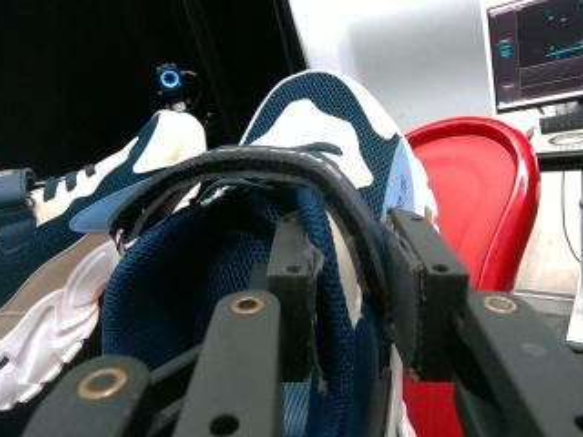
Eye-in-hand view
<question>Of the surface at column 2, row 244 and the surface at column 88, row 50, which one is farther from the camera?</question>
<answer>the surface at column 88, row 50</answer>
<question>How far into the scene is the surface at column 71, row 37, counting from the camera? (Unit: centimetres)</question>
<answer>about 110.2 centimetres</answer>
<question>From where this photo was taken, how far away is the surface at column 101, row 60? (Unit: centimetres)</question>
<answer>about 116.6 centimetres</answer>
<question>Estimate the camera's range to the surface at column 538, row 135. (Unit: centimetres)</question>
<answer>about 121.4 centimetres</answer>
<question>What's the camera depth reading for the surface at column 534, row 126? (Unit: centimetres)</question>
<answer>about 129.4 centimetres</answer>
